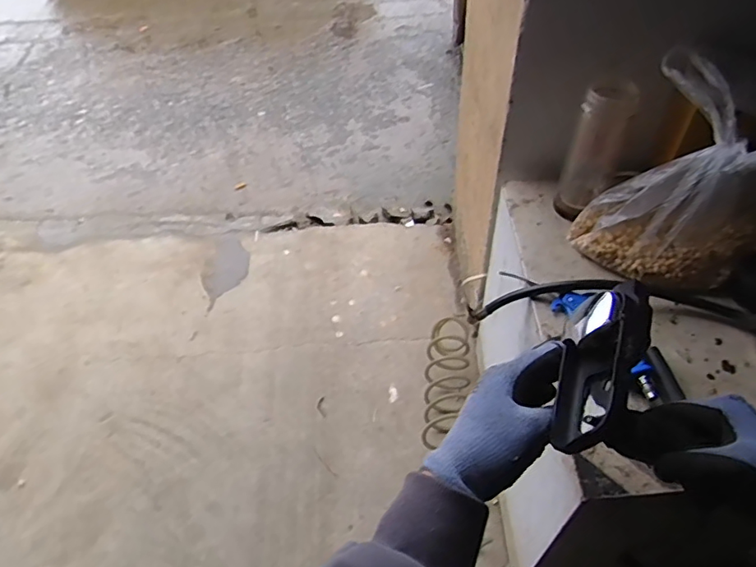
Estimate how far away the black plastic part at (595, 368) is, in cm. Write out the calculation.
Edges: (628, 282), (572, 453)
Actual size ≈ 13.3 cm
Apparent size = √((628 - 572)² + (453 - 282)²) = 180 px
Focal length ≈ 540 px
Distance = focal length × actual size / apparent size = 540 × 13.3 / 180 = 39.9 cm
